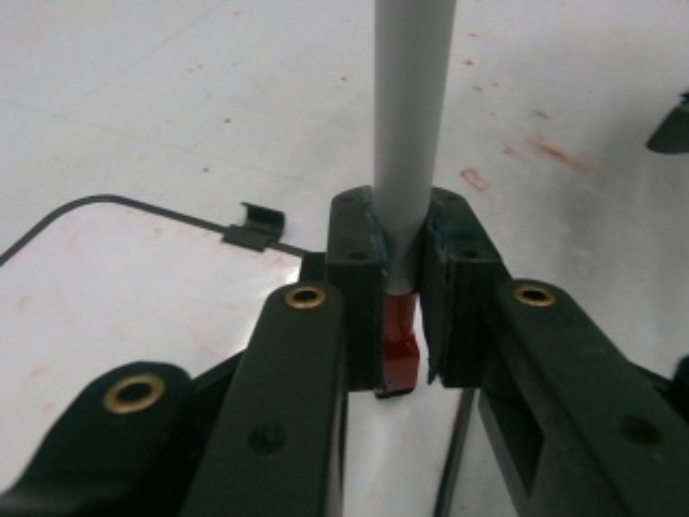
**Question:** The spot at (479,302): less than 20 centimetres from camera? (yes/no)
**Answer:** Yes.

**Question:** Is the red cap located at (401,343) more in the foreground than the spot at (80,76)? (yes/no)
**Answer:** Yes.

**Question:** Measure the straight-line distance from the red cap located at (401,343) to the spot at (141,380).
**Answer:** ~61 millimetres

